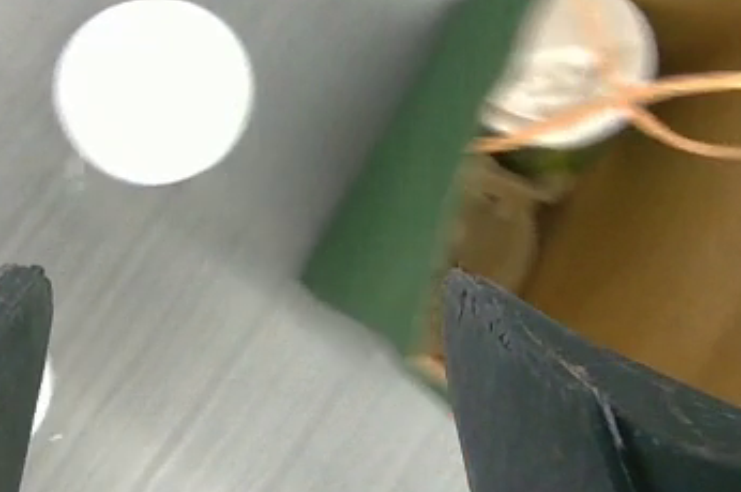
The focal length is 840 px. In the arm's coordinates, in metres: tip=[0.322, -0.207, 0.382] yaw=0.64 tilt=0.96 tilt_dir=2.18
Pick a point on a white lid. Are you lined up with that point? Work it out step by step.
White lid: at (557, 56)
Where the gripper would land if lowered straight down: (221, 258)
Error right in the picture ≈ 0.158 m
Error up in the picture ≈ 0.097 m
Picture right, in the arm's axes = (cos(yaw), sin(yaw)) = (cos(0.64), sin(0.64)) = (0.802, 0.597)
Picture up, in the arm's axes = (-sin(yaw), cos(yaw)) = (-0.597, 0.802)
Move = error right × picture right + error up × picture up = 0.158 × (0.802, 0.597) + 0.097 × (-0.597, 0.802) = (0.069, 0.172) m
Target = tip + move = (0.322, -0.207) + (0.069, 0.172) = (0.391, -0.035) m
Length of the move = √(0.069² + 0.172²) = 0.185 m
Lined up (within 0.02 m)? 0.185 ≥ 0.02, so no
